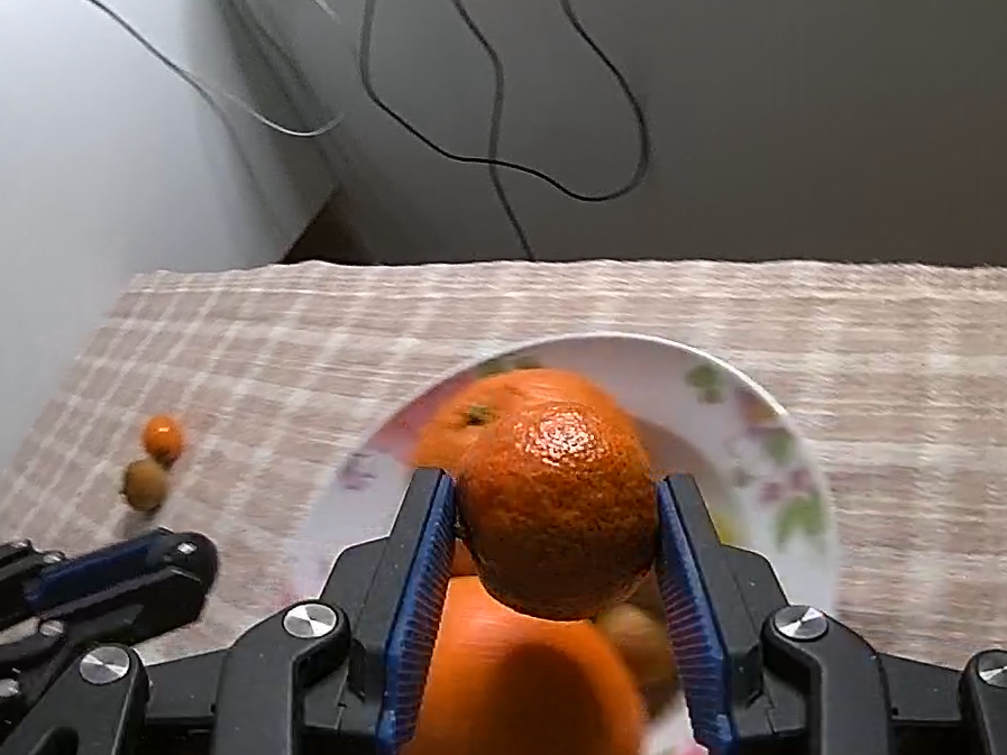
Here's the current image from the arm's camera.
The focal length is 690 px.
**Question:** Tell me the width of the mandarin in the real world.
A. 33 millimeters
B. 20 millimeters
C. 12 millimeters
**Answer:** A

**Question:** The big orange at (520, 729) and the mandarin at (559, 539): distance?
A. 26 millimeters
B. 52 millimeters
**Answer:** B

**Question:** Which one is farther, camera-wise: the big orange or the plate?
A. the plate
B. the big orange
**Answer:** A

